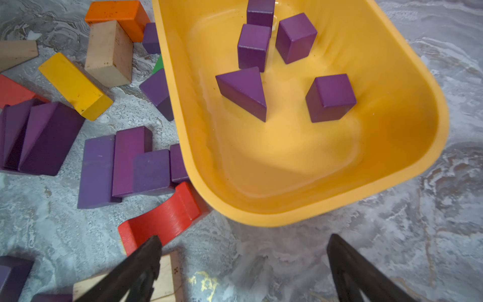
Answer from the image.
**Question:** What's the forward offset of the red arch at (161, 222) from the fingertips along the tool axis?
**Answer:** 0.037 m

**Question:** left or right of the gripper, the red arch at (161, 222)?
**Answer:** Left

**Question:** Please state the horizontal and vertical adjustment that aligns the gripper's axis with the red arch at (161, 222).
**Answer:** 0.067 m to the left, 0.025 m down

